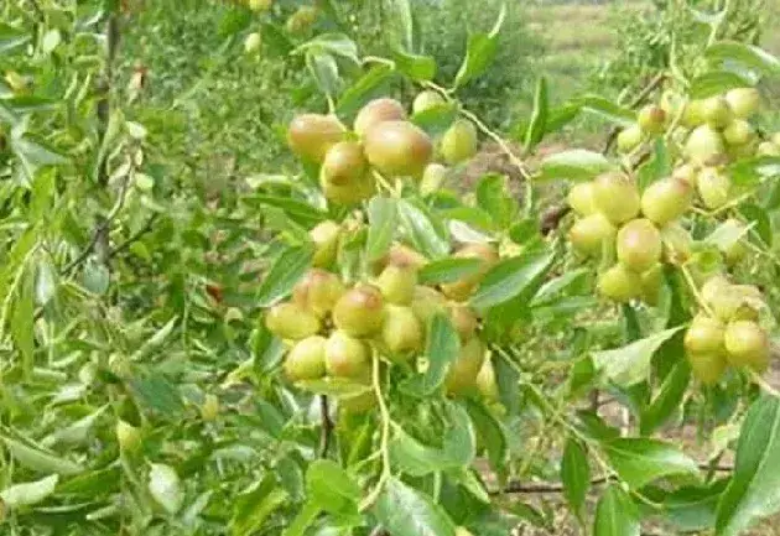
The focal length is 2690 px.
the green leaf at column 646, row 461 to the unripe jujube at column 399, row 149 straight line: 19cm
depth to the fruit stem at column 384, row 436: 119cm
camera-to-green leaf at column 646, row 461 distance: 125cm
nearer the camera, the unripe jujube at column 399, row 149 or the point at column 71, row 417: The unripe jujube at column 399, row 149
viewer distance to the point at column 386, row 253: 121cm
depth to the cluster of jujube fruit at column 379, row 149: 121cm
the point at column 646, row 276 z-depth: 126cm
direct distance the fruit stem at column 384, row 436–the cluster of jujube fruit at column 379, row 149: 13cm
